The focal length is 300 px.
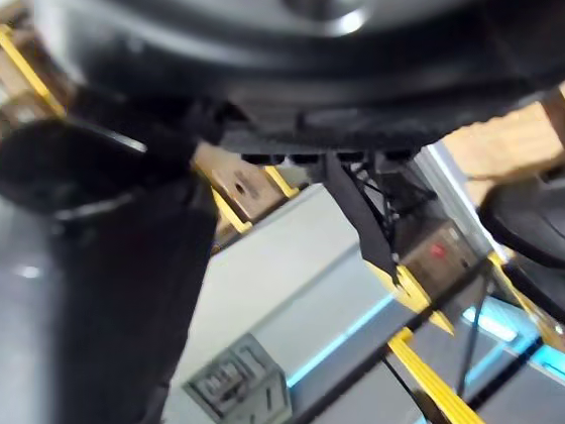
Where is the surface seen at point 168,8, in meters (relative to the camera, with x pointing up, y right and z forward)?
(0.028, -0.015, 0.043)

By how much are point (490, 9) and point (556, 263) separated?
0.387m

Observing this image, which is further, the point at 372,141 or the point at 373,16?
the point at 372,141

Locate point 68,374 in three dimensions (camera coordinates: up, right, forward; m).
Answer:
(-0.025, -0.033, 0.048)

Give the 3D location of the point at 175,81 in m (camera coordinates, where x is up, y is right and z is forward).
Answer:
(0.020, -0.017, 0.049)

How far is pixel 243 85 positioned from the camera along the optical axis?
0.049 m

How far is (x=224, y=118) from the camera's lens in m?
0.058

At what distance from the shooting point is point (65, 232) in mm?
42

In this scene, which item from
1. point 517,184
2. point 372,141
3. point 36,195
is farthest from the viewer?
point 517,184

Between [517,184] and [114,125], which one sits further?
[517,184]

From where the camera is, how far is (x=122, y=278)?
50 mm

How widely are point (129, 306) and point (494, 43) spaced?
7.2 cm

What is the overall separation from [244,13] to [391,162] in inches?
2.39

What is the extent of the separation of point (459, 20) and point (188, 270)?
0.063 metres

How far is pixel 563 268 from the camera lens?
30.7cm

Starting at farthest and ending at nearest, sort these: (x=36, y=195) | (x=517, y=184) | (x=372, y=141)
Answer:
(x=517, y=184) → (x=372, y=141) → (x=36, y=195)

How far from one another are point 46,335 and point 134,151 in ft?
0.099

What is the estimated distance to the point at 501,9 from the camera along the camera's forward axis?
0.137 feet

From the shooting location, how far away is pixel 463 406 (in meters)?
0.672

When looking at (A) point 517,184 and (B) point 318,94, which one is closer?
(B) point 318,94

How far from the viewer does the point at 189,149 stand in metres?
0.060

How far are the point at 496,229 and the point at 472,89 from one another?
1.203ft

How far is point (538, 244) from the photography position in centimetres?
31.2
